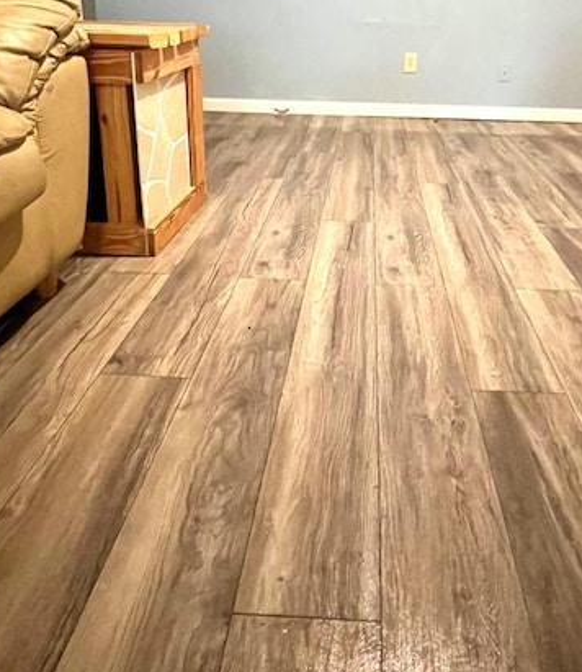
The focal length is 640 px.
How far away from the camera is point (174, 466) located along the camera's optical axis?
3.53 feet

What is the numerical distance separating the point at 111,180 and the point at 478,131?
2245 mm

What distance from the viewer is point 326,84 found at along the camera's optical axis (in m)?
3.57

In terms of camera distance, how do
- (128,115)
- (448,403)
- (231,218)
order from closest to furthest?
(448,403)
(128,115)
(231,218)

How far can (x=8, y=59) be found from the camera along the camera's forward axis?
4.10 ft

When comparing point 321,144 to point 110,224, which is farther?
point 321,144

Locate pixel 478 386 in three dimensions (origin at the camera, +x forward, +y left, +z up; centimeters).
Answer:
(125, -37, -10)

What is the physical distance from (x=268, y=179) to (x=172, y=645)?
1.94 meters

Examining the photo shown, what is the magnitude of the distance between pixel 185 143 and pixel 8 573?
4.81 feet

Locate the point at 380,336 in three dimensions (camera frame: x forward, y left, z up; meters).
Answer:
(1.42, -0.20, 0.00)

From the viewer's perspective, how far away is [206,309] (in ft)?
5.06

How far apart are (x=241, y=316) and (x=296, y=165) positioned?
134cm

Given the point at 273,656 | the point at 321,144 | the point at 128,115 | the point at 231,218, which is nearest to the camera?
the point at 273,656

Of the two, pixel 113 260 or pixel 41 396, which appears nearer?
pixel 41 396

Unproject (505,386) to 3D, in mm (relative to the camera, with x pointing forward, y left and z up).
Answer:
(1246, -420, -96)

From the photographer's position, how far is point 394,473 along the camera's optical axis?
3.44ft

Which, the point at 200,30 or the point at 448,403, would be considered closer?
the point at 448,403

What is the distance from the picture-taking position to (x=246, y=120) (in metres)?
3.51

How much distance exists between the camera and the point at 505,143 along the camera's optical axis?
3.04 m

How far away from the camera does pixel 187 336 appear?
1.44 meters

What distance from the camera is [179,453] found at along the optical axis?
1.10 metres

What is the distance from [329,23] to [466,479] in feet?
10.3

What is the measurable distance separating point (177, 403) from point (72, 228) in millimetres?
627
